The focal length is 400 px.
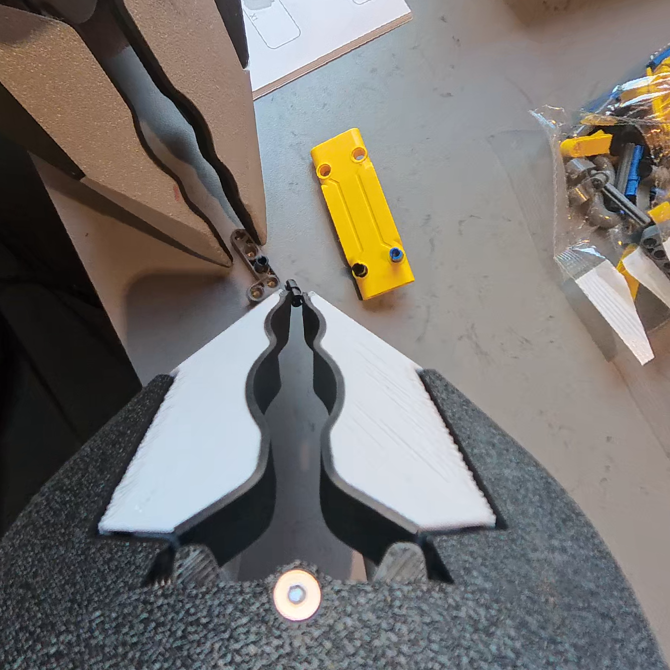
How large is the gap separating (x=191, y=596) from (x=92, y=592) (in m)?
0.015

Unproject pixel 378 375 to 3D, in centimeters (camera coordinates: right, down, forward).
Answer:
(1.0, 1.0, 9.7)

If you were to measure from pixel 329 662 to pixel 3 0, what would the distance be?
0.525 feet

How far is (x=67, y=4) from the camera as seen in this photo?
11.6 centimetres

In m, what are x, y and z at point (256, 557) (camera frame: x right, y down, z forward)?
(-0.033, 0.090, 0.160)

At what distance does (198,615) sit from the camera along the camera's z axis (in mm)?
48

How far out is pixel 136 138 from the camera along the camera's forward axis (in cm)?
12.2

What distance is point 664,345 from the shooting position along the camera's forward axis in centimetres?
21.4

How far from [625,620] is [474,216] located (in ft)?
0.580

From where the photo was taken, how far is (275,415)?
0.170 metres

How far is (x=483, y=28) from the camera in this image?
219mm

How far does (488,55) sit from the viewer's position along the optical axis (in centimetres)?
21.7

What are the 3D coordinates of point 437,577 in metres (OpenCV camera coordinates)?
(0.015, 0.036, 0.062)

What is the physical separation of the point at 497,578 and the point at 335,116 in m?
0.196

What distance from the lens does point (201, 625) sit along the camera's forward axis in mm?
47

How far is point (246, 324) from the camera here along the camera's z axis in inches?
4.47

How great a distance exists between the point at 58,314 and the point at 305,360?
192 mm

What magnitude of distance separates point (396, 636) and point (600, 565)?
35mm
